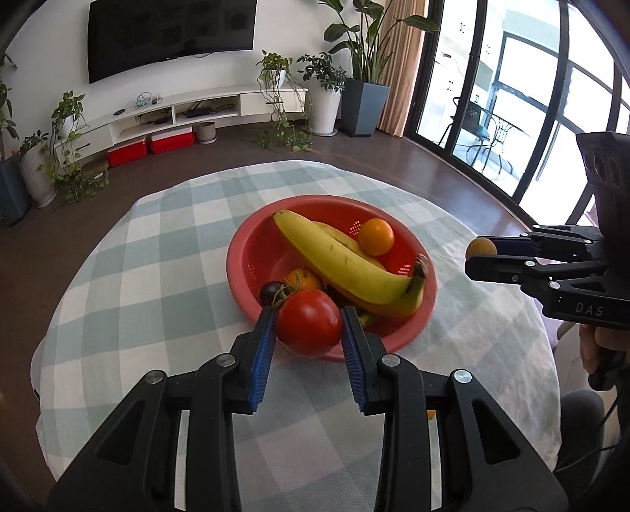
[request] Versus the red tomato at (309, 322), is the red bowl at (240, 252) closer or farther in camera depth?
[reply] farther
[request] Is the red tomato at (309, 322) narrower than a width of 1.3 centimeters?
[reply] Nope.
